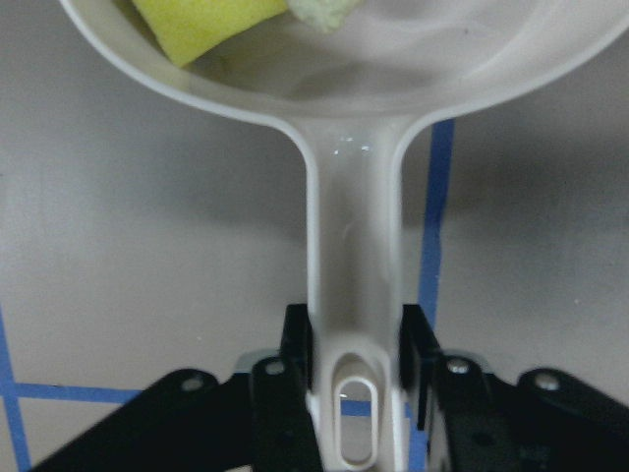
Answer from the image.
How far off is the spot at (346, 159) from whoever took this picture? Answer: The spot at (346, 159) sits about 6.0 inches away.
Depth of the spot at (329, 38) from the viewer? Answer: Estimated at 7.4 inches.
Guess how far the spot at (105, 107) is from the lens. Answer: The spot at (105, 107) sits about 8.7 inches away.
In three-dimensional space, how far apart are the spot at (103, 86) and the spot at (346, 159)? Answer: ~5.4 inches
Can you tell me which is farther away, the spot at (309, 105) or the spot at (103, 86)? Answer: The spot at (103, 86), it's more distant.
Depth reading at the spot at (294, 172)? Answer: That's 8.7 inches.
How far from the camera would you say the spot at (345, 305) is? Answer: It's roughly 6.0 inches from the lens.
